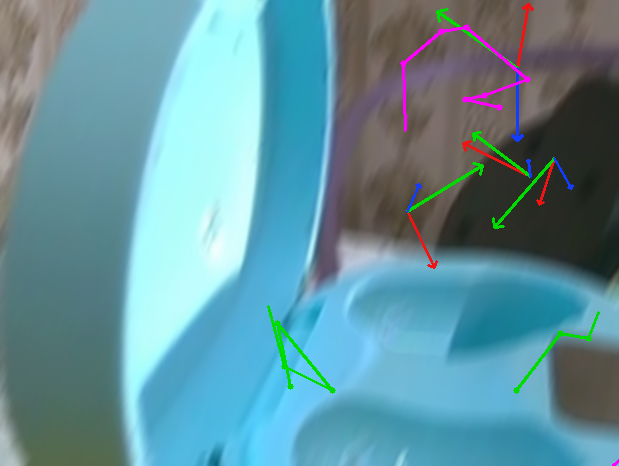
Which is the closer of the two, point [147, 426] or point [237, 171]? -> Point [147, 426]
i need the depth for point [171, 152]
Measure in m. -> 0.078 m
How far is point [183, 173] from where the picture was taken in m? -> 0.081 m
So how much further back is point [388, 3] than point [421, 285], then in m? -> 0.671 m
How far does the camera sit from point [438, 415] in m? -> 0.077 m
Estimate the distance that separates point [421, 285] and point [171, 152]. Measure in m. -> 0.034 m
